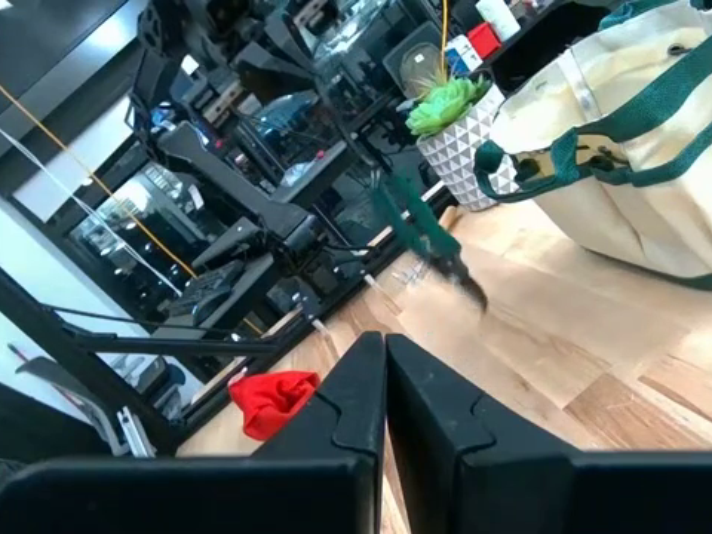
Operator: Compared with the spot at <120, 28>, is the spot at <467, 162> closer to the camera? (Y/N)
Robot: Y
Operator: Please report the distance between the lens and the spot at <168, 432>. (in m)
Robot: 0.77 m
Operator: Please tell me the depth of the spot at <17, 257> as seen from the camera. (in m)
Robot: 3.44 m
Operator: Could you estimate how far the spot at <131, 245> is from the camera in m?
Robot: 3.61 m
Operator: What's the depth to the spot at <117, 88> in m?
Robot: 3.31 m
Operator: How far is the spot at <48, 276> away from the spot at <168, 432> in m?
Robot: 3.42 m
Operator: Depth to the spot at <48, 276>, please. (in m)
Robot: 3.53 m
